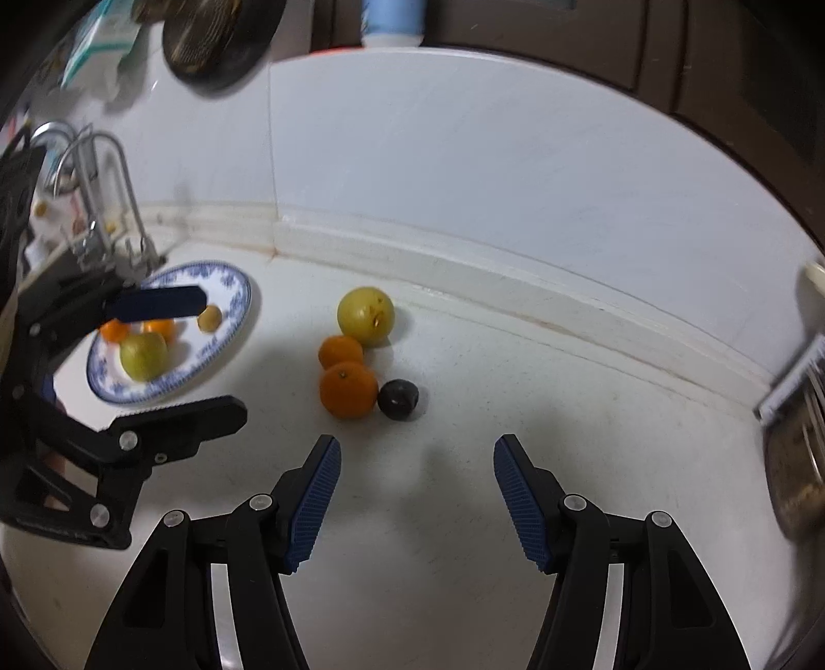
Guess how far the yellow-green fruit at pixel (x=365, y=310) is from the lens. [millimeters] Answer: approx. 241 millimeters
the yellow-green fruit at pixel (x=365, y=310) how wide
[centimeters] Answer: approx. 4.7 centimeters
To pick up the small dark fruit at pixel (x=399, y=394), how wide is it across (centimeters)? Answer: approx. 2.6 centimeters
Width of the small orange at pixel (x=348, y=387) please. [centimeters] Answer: approx. 4.0 centimeters
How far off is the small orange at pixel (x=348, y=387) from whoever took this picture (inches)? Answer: approx. 7.9 inches
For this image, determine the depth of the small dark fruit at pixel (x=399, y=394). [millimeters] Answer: approx. 210 millimeters
